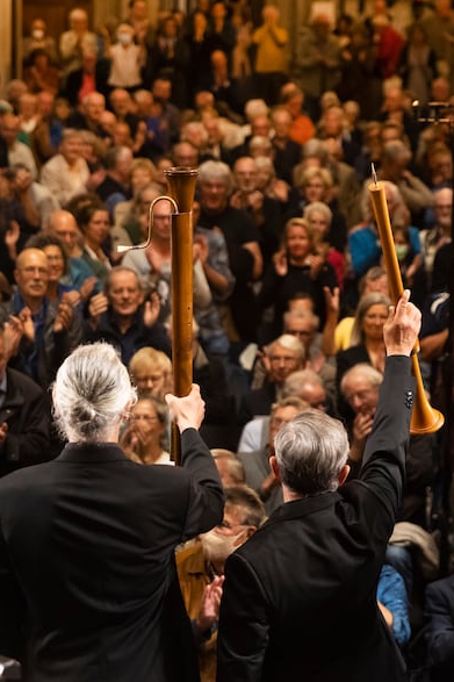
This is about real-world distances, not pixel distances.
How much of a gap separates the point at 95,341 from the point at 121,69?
494 inches

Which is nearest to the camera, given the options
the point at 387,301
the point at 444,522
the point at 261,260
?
the point at 444,522

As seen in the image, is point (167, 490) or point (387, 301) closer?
point (167, 490)

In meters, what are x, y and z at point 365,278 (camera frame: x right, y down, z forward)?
(0.78, -0.35, 13.22)

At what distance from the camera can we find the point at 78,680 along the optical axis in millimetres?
5326

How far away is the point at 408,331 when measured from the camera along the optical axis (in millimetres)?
5756

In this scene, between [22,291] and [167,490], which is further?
[22,291]

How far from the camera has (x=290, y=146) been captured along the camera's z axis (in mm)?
20293

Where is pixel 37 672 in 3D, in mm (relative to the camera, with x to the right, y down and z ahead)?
(-431, 754, 5362)

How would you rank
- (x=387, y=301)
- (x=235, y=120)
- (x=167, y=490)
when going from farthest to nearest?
(x=235, y=120) > (x=387, y=301) > (x=167, y=490)

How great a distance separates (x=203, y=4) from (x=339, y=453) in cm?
2215

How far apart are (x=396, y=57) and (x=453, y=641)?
18.9 metres

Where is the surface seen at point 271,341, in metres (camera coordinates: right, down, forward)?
(0.26, 0.00, 13.92)

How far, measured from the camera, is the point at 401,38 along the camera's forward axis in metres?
27.0

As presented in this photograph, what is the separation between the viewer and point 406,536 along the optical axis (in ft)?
31.7

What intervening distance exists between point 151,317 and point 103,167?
225 inches

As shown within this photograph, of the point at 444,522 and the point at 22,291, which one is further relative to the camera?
the point at 22,291

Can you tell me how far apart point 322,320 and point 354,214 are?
15.1 feet

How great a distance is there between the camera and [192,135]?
19.5 meters

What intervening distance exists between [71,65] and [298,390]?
1452cm

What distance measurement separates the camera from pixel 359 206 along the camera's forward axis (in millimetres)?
18116

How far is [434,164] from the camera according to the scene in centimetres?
1931

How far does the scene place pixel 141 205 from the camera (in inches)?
600
